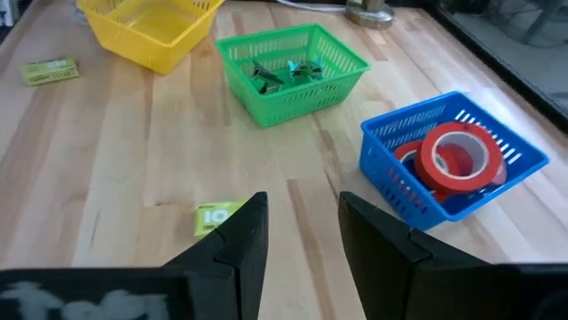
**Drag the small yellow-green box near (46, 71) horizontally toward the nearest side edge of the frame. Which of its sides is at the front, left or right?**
left

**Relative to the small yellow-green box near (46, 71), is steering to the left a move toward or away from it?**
toward

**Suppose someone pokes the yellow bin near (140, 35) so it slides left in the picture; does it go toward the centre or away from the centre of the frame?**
away from the centre

